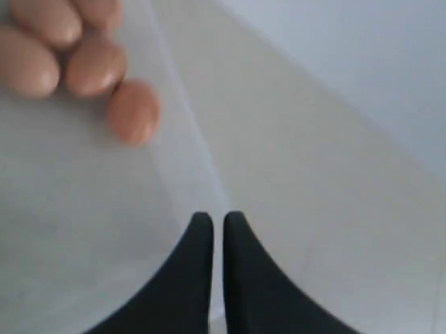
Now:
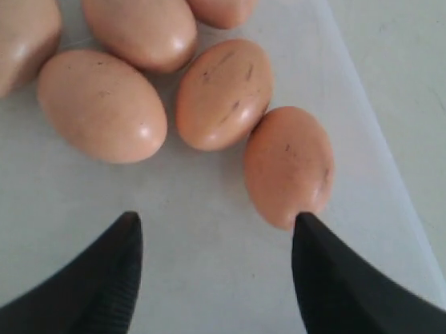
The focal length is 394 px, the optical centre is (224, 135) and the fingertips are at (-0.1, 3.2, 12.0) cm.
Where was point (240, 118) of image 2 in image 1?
[105, 79]
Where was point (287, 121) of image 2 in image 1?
[134, 85]
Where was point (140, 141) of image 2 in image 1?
[41, 84]
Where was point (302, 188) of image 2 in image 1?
[141, 119]
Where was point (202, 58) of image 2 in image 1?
[84, 46]
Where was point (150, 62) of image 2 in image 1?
[52, 42]
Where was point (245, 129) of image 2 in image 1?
[108, 86]
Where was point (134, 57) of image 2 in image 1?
[41, 37]
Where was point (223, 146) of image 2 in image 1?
[95, 94]
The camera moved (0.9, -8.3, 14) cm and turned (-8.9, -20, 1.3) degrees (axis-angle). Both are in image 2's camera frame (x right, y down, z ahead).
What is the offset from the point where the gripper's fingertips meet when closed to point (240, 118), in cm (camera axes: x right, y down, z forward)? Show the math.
In image 1: (105, 79)
Lens distortion: small
Without the rotation = (105, 79) rotated by (8.9, 20, -1.3) degrees = (243, 19)
Shift in y = 19 - 118 = -99 px
Pixels from centre = 19 - 135 = -116 px
Depth = (focal length × move down - pixels from centre × move ahead) / shift = (394 × (-8.3) - (-116) × 14) / (-99) = (-3270.2 - (-1624)) / (-99) = -1646.2 / (-99) = 16.6 cm
Right of the camera = (x - centre x) × depth / focal length = (240 - 224) × 16.6 / 394 = 0.7 cm
Down from the camera = (y - centre y) × depth / focal length = (118 - 135) × 16.6 / 394 = -0.7 cm
From the fingertips = (right, down, depth) - fingertips = (0.7, -0.7, 16.6) - (-0.1, 3.2, 12.0) = (0.8, -3.9, 4.6) cm
Between the fingers? no
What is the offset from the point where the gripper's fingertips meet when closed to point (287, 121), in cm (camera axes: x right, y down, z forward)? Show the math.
In image 1: (134, 85)
Lens distortion: small
Without the rotation = (134, 85) rotated by (8.9, 20, -1.3) degrees = (271, 23)
Shift in y = 23 - 121 = -98 px
Pixels from centre = 23 - 135 = -112 px
Depth = (focal length × move down - pixels from centre × move ahead) / shift = (394 × (-8.3) - (-112) × 14) / (-98) = (-3270.2 - (-1568)) / (-98) = -1702.2 / (-98) = 17.4 cm
Right of the camera = (x - centre x) × depth / focal length = (287 - 224) × 17.4 / 394 = 2.8 cm
Down from the camera = (y - centre y) × depth / focal length = (121 - 135) × 17.4 / 394 = -0.6 cm
From the fingertips = (right, down, depth) - fingertips = (2.8, -0.6, 17.4) - (-0.1, 3.2, 12.0) = (2.9, -3.8, 5.4) cm
Between the fingers? no
